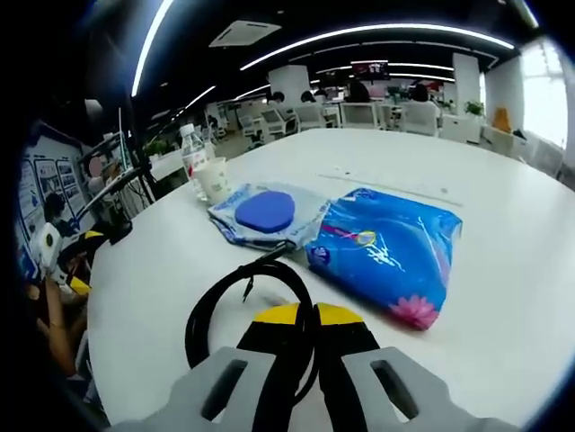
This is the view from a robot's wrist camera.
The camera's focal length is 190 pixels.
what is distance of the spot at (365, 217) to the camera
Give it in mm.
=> 165
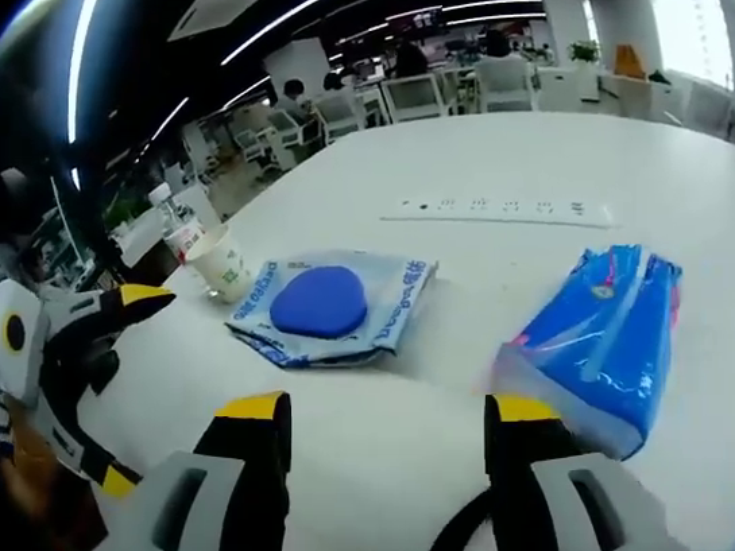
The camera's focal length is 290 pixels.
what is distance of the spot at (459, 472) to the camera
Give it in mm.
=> 133
